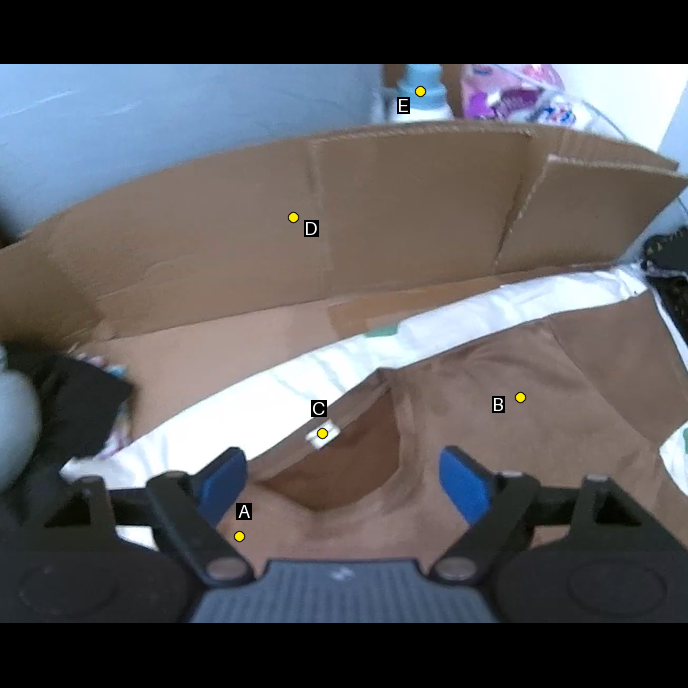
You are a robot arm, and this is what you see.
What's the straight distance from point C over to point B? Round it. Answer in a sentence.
The segment joining point C and point B has a length of 8 inches.

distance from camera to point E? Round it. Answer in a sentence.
The camera sees point E at a depth of 13 inches.

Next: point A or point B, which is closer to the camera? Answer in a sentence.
Between point B and point A, the nearer to the camera turns out to be point A.

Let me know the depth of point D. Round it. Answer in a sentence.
In this image, the depth of point D is roughly 14 inches.

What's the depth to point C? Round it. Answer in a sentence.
Seen from the camera, point C lies at a depth of 14 inches.

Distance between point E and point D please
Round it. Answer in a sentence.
The 3D distance between point E and point D comes to 7 inches.

